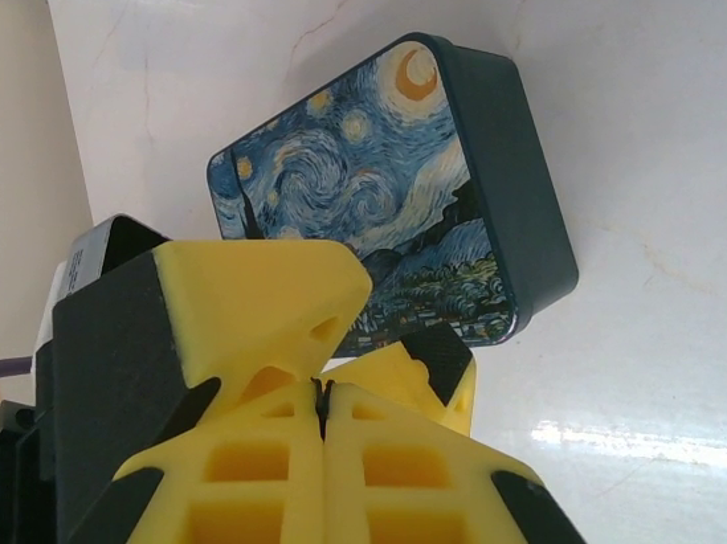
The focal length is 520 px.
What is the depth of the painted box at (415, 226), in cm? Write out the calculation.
True span ≈ 13.4 cm
Edges: (327, 83), (488, 343)
Apparent span = sqrt((488 - 327)^2 + (343 - 83)^2) = 306 px
Distance from the camera = focal length * true span / apparent span = 520 * 13.4 / 306 = 22.8 cm
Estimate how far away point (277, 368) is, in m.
0.09
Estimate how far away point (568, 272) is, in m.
0.24
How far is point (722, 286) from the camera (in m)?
0.21
